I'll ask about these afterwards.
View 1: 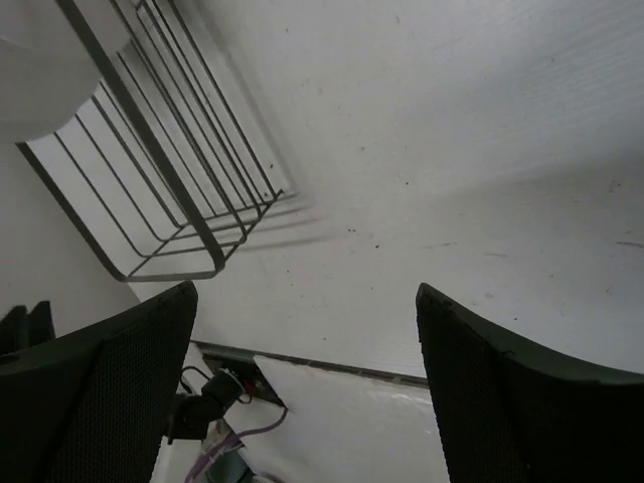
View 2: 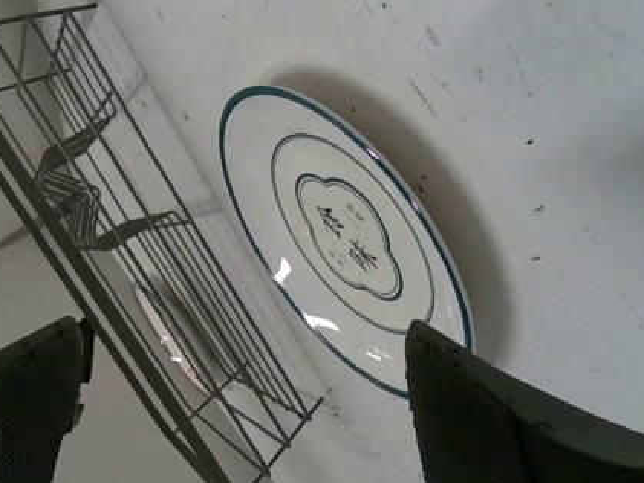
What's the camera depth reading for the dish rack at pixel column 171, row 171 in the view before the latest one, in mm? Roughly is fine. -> 259
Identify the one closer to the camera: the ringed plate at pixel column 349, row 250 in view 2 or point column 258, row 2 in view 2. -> point column 258, row 2 in view 2
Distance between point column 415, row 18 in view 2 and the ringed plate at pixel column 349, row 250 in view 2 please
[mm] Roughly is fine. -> 135
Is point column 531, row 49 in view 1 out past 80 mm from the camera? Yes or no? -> Yes
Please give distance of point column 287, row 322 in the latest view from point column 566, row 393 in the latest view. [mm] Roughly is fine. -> 259
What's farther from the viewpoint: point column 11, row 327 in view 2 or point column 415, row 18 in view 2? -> point column 11, row 327 in view 2
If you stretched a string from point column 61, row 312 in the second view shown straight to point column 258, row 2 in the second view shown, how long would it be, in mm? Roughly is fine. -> 946
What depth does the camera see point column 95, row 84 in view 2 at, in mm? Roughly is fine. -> 530
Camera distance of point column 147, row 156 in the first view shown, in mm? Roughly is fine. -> 483
